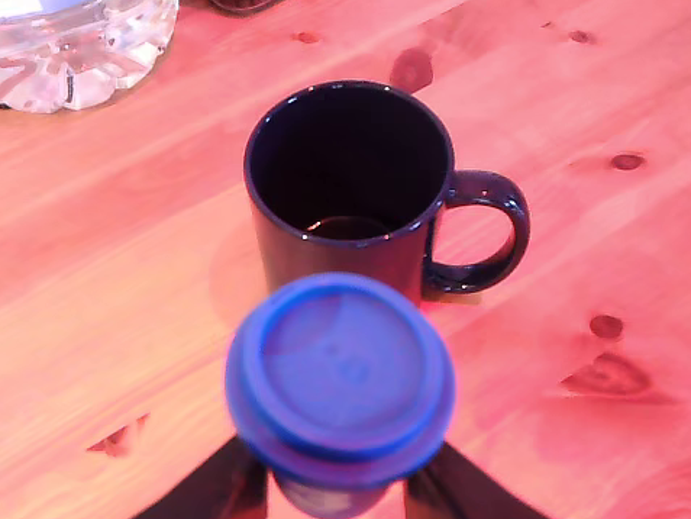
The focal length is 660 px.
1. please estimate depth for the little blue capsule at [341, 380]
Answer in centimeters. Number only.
9.1
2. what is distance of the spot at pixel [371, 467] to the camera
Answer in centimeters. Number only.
8.6
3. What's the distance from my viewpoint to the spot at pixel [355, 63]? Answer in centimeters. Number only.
40.5
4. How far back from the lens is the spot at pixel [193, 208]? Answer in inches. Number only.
13.9
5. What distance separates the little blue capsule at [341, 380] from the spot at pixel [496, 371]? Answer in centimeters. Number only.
22.7
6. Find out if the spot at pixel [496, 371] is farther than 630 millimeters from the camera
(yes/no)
no
